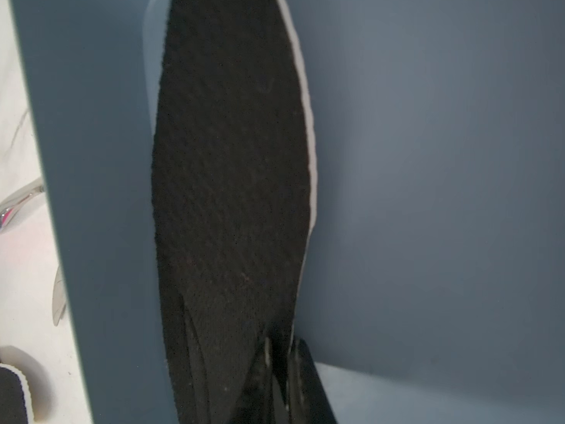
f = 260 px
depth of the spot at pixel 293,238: 9 centimeters
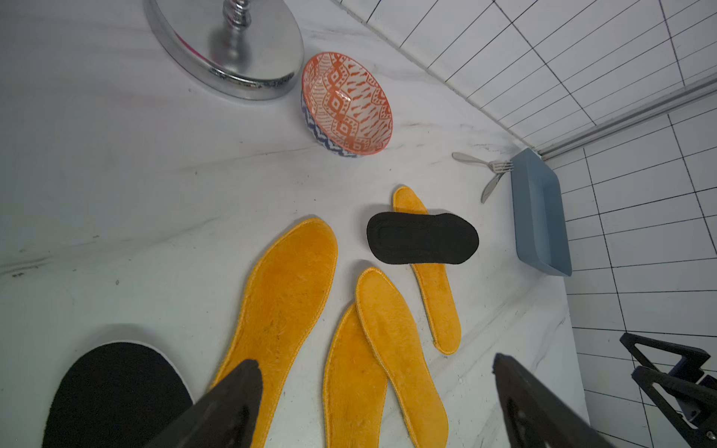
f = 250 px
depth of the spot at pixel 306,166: 30 centimeters
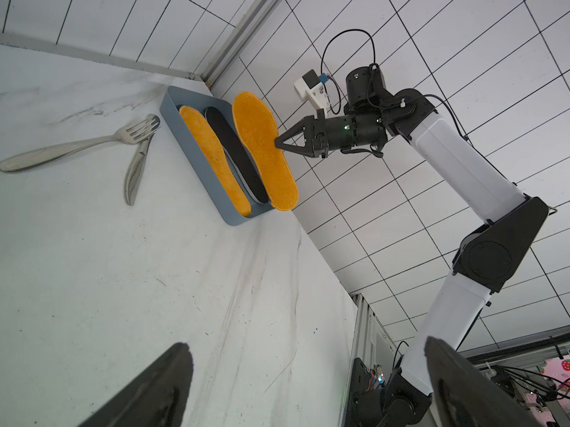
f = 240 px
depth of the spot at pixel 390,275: 65 centimeters
